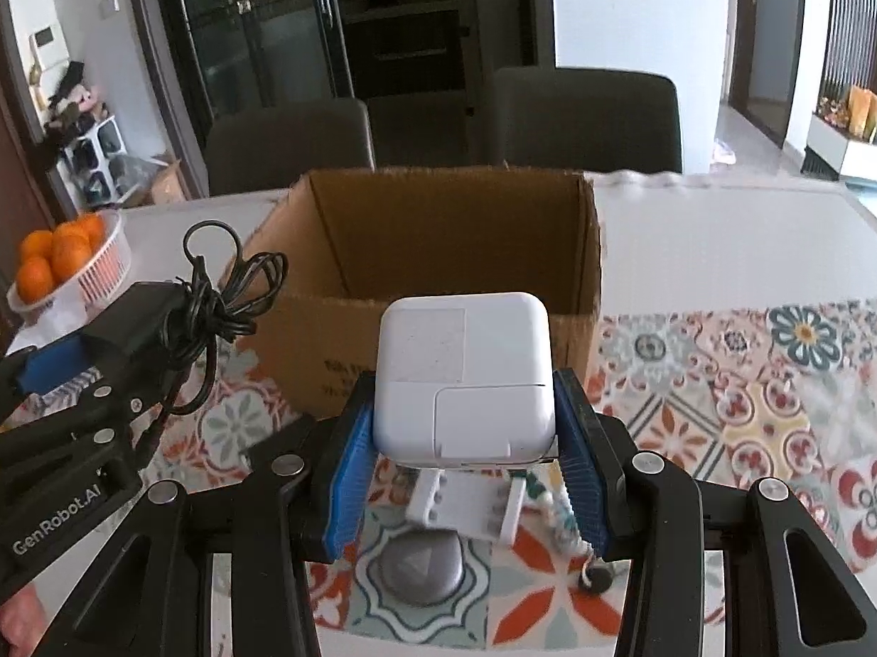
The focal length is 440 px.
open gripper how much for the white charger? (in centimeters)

Around 4.2 centimetres.

